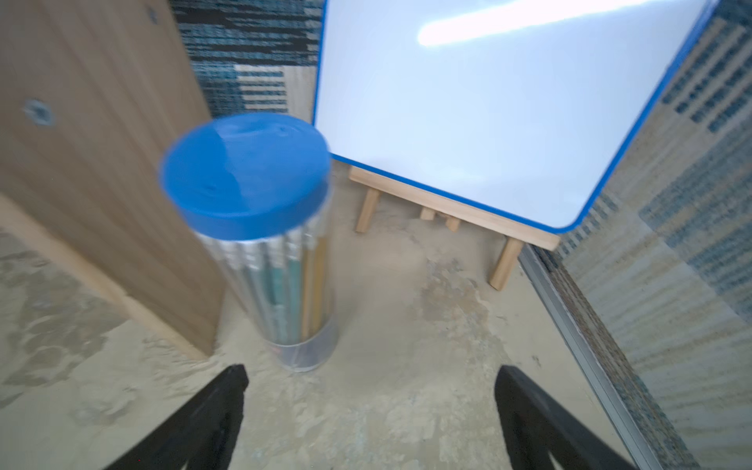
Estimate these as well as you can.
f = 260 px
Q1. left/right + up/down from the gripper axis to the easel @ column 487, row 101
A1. right 10.6 centimetres, then up 8.0 centimetres

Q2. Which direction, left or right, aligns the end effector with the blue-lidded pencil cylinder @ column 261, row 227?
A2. left

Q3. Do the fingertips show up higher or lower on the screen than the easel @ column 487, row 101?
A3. lower

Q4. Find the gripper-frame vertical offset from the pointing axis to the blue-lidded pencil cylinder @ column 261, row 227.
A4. up 4.5 centimetres

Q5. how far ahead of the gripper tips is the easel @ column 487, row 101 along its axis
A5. about 20.9 centimetres

